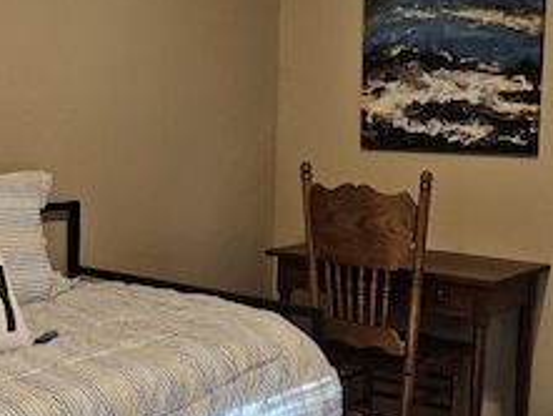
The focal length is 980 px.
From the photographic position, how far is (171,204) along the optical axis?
3478 mm

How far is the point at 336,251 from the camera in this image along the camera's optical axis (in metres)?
3.17

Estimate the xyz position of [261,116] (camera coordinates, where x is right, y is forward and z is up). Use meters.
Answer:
(-0.06, 3.85, 0.36)

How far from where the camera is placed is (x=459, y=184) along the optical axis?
11.6 feet

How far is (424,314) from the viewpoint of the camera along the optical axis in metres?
3.57

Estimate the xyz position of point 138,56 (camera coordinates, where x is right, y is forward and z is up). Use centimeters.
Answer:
(-46, 329, 50)

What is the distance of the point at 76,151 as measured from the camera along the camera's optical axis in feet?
10.2

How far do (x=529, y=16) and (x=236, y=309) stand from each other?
1.56 metres

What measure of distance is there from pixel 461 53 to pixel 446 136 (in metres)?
0.30

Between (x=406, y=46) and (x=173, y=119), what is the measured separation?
884 millimetres

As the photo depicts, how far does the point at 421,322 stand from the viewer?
3.65 m

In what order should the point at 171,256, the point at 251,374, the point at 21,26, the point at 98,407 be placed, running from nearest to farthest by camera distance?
the point at 98,407, the point at 251,374, the point at 21,26, the point at 171,256

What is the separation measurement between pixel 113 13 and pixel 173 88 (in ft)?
1.21

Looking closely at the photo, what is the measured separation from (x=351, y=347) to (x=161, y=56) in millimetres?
1181

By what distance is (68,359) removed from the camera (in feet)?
6.59

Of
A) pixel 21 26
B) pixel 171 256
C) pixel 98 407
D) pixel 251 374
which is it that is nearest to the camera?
pixel 98 407

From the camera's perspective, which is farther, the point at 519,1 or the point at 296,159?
the point at 296,159

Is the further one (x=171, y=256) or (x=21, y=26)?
(x=171, y=256)

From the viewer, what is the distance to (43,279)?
2570mm

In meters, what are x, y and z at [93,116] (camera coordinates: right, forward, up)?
(-0.58, 3.15, 0.29)

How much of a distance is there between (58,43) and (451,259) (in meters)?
1.51

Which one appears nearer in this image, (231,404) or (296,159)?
(231,404)

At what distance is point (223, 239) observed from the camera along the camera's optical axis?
3724mm
